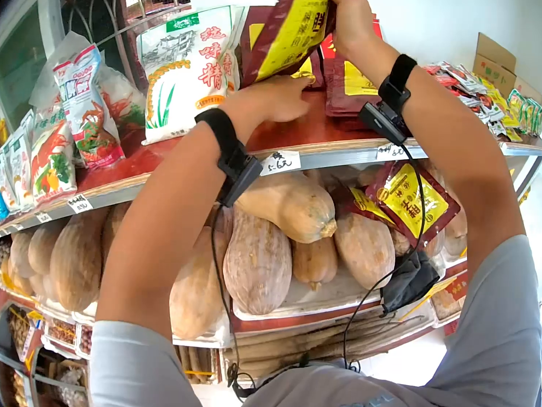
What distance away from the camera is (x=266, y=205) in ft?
1.461

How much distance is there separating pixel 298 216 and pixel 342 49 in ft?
0.934

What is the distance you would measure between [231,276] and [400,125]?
400mm

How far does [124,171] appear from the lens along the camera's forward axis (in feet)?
0.992

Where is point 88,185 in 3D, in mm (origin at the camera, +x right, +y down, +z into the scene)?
(-329, -35, 301)

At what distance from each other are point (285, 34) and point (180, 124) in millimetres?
209

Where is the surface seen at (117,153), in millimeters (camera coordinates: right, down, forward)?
(-266, -88, 314)

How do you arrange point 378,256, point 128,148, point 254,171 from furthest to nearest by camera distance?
point 378,256 → point 128,148 → point 254,171

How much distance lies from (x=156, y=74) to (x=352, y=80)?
0.334 meters

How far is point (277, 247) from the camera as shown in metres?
0.470

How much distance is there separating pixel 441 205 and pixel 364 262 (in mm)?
260

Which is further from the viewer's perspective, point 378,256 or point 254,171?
point 378,256

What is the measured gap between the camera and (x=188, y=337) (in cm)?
39.7

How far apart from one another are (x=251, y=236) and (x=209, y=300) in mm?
164

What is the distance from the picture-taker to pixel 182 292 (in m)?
0.418

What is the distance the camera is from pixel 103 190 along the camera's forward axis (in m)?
0.295

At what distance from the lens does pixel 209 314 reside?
424 mm

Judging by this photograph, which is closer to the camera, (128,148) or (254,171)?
(254,171)

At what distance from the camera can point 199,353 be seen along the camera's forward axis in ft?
2.352

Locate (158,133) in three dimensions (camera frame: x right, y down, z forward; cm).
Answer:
(-18.5, -11.4, 32.0)

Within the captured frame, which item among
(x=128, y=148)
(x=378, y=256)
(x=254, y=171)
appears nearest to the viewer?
(x=254, y=171)

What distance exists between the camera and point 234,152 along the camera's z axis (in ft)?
0.711
